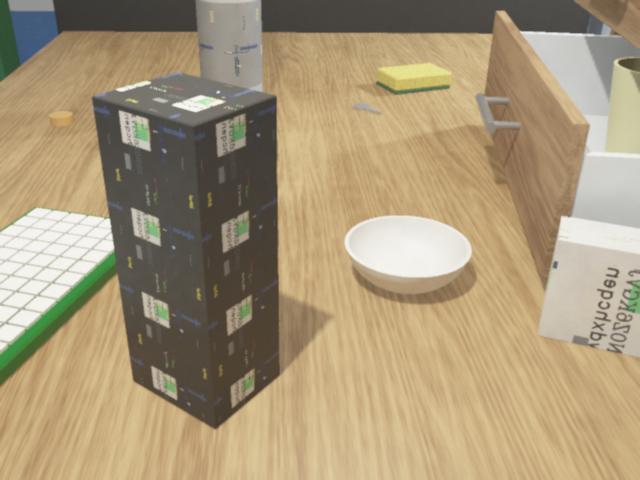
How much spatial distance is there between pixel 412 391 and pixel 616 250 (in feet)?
0.562

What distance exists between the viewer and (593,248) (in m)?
0.472

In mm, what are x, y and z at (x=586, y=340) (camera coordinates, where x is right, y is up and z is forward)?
(199, -75, 506)

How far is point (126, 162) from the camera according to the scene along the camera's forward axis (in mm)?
372

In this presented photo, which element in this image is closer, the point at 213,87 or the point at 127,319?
the point at 213,87

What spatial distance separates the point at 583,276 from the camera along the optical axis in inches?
19.07

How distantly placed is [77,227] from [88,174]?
0.547 ft

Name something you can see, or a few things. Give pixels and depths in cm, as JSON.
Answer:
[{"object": "bowl", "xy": [407, 253], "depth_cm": 61.3}, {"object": "cap", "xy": [61, 118], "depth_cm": 90.6}]

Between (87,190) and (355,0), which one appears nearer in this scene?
(87,190)

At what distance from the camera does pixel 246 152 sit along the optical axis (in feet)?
1.210

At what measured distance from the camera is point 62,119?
0.907 metres

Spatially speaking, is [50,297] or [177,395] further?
[50,297]

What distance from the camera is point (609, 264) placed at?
473mm

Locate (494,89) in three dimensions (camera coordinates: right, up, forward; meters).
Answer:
(0.221, 0.191, 0.858)

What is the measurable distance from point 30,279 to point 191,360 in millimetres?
211

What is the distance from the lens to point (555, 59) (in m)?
0.901

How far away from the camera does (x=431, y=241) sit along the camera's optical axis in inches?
24.03

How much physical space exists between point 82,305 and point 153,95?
23.5cm
